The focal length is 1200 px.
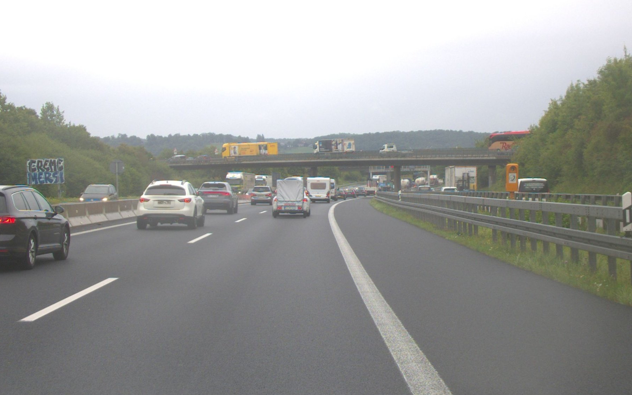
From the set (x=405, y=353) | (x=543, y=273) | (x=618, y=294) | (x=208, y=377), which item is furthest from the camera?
(x=543, y=273)

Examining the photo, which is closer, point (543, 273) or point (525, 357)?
point (525, 357)

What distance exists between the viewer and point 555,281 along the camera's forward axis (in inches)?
747

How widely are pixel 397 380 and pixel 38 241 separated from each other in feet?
39.8

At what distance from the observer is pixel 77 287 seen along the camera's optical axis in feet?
57.4

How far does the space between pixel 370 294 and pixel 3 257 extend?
648cm

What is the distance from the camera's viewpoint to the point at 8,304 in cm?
1498

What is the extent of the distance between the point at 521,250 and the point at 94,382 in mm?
19569

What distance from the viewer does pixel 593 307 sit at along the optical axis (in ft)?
49.0

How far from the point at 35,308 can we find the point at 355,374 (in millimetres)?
6381

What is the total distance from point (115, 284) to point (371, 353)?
780 cm

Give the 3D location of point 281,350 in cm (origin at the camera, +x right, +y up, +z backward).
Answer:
(-31, -139, -1101)

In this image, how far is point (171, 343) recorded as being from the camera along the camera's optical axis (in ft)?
37.3

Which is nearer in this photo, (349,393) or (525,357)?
(349,393)

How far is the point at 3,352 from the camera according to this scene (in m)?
10.7

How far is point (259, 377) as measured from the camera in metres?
9.41

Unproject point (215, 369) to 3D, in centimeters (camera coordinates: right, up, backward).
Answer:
(-83, -141, -994)

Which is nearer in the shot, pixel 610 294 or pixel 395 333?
pixel 395 333

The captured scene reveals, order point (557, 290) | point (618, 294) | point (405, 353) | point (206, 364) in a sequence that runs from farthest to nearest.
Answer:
1. point (557, 290)
2. point (618, 294)
3. point (405, 353)
4. point (206, 364)

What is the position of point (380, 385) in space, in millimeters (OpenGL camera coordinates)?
(491, -1419, -9141)

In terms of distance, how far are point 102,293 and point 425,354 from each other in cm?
712

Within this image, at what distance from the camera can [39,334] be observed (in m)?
12.0

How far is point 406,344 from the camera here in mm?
11439
